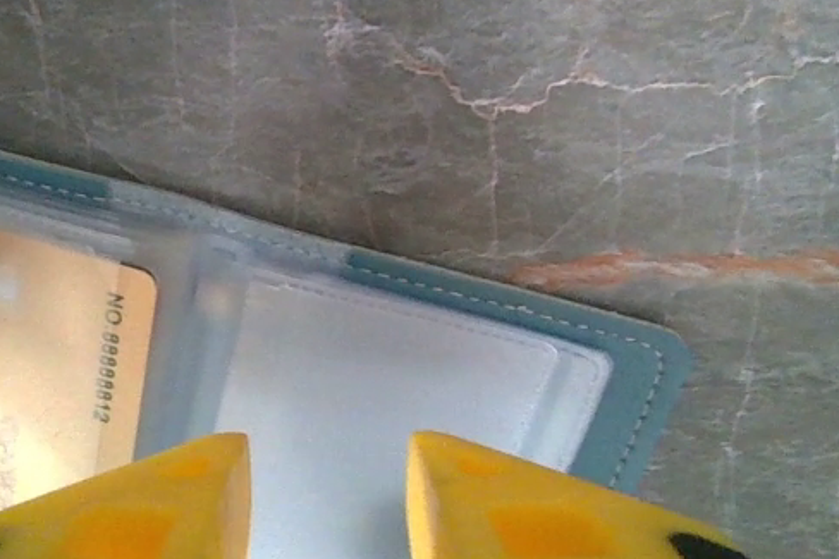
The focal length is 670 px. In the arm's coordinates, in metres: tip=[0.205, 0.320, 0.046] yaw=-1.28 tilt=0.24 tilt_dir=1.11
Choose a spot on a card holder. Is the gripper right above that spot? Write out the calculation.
Card holder: at (322, 348)
Where the gripper would land: (356, 362)
Offset right in the picture ≈ -0.006 m
Offset up in the picture ≈ 0.003 m
Picture right, in the arm's axes = (cos(yaw), sin(yaw)) = (cos(-1.28), sin(-1.28)) = (0.287, -0.958)
Picture up, in the arm's axes = (-sin(yaw), cos(yaw)) = (0.958, 0.287)
Move = offset right × picture right + offset up × picture up = -0.006 × (0.287, -0.958) + 0.003 × (0.958, 0.287) = (0.001, 0.007) m
Goal = tip + move = (0.205, 0.320) + (0.001, 0.007) = (0.206, 0.327) m
Length of the move = √(0.001² + 0.007²) = 0.007 m
Lined up (within 0.02 m)? 0.007 < 0.02, so yes
